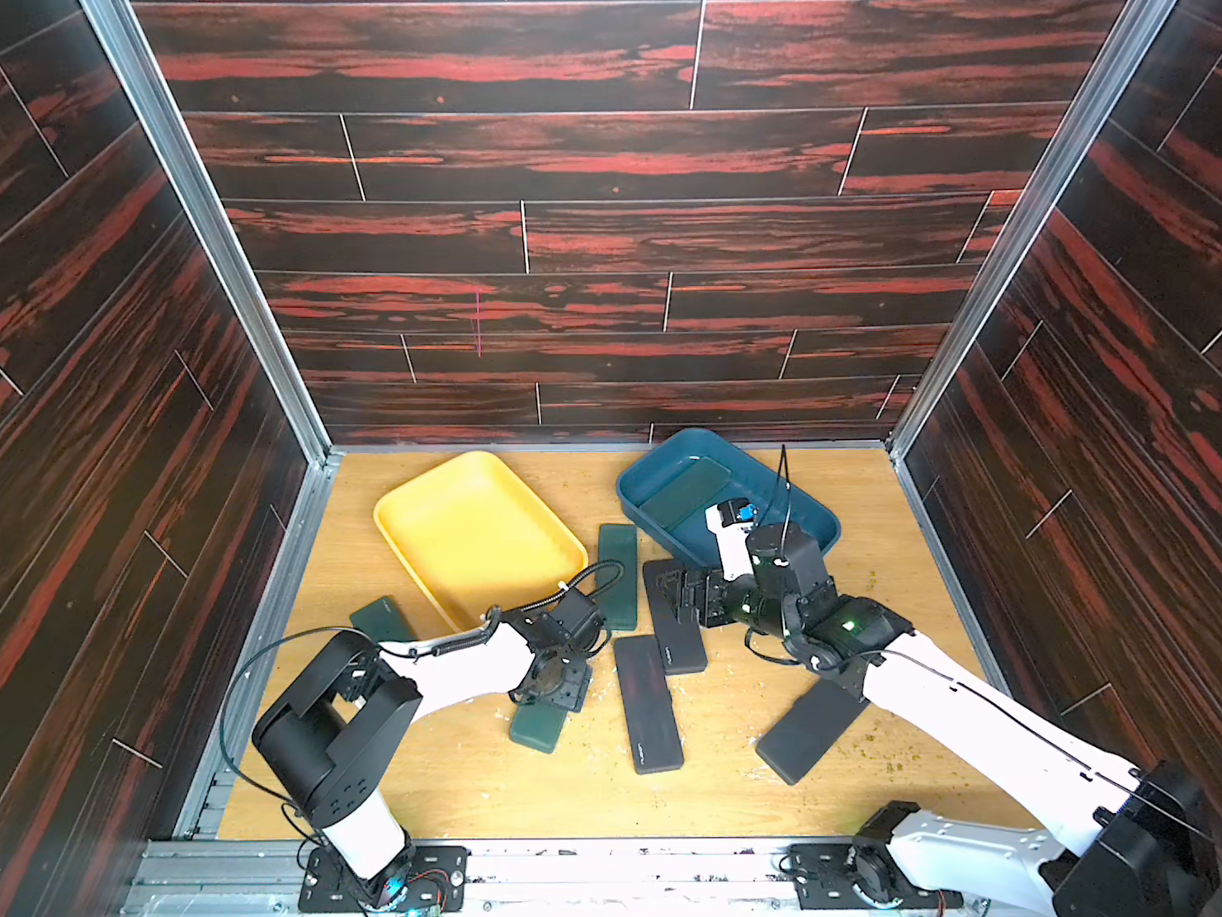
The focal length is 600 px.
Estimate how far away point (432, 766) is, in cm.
84.2
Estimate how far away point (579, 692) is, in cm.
82.2
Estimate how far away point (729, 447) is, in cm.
113.3
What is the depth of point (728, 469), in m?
1.14
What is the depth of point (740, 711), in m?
0.89
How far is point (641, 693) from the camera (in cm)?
88.6
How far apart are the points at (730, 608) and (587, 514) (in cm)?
47.0
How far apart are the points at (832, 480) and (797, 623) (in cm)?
67.1
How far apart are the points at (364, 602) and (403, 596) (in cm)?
6.3
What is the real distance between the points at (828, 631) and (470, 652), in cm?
33.5
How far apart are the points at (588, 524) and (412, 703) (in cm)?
66.6
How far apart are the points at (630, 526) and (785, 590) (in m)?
0.51
